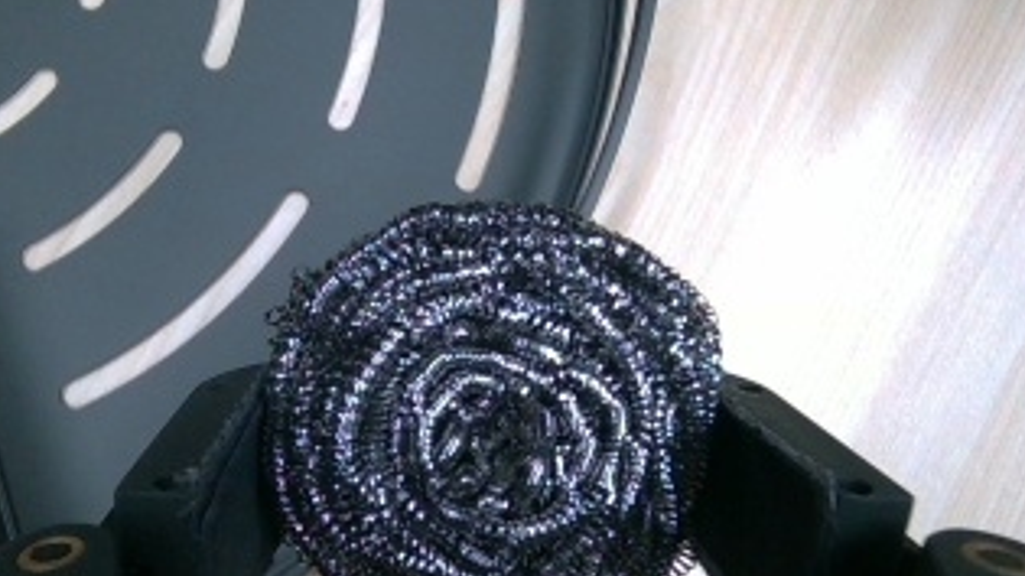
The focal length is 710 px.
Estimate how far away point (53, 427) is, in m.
0.195
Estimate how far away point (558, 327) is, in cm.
7.3
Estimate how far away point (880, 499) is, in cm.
6.5
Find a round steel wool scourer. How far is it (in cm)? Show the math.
Position in the image: (492, 388)
Edges: (268, 432), (707, 432)
Apparent size = 707 - 268 = 439 px
Actual size ~ 4.8 cm
Distance = focal length * actual size / apparent size = 710 * 4.8 / 439 = 7.8 cm
